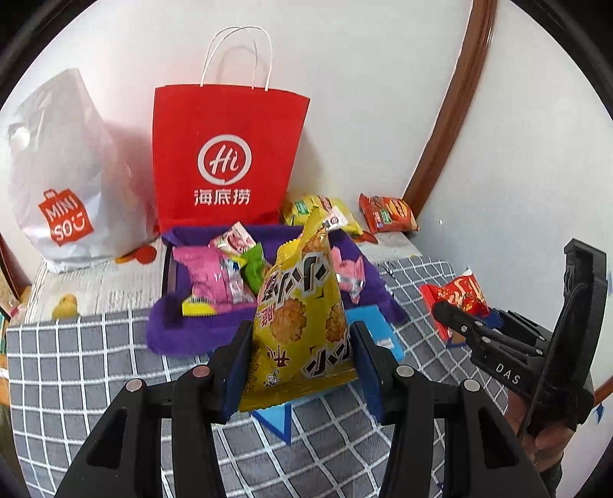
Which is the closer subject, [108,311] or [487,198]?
[108,311]

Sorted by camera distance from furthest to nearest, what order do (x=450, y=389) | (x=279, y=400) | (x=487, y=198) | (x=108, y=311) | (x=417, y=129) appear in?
(x=417, y=129), (x=487, y=198), (x=108, y=311), (x=279, y=400), (x=450, y=389)

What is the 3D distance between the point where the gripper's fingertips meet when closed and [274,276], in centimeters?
3.7

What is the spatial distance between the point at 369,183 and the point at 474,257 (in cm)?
37.0

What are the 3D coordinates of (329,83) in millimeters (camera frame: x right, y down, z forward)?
(56, -377, 377)

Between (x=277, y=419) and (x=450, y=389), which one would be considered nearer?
(x=450, y=389)

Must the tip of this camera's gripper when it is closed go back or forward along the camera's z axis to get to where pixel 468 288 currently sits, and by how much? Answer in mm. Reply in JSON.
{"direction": "forward", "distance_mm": 45}

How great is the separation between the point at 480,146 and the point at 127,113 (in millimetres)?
826

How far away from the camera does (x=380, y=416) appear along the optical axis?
6.3cm

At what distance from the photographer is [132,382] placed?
6.3 cm

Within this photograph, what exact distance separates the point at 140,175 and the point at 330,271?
0.40 meters

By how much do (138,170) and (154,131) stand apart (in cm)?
11.1

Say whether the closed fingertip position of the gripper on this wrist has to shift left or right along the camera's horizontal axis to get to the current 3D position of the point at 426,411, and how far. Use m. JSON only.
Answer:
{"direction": "right", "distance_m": 0.038}

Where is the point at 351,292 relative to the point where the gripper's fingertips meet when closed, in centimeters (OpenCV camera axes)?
(7.9, 0.7, 23.9)

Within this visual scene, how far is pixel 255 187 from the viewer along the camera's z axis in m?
0.37

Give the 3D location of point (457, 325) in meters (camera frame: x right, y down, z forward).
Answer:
(0.127, 0.049, 0.159)

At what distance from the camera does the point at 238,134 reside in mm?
298

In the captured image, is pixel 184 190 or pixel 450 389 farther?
pixel 184 190

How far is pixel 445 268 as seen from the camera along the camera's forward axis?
1.825 ft

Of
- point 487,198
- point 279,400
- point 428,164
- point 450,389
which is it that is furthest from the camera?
point 428,164

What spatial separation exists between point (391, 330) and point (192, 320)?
0.26 m

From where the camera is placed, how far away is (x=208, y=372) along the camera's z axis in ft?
0.24

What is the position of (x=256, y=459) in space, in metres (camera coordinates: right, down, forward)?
(-0.048, 0.200, 0.180)

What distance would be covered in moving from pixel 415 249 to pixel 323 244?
22.66 inches

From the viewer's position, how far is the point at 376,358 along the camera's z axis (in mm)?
85

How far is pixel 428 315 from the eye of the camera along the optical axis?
0.40 m

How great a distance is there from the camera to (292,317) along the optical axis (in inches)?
3.77
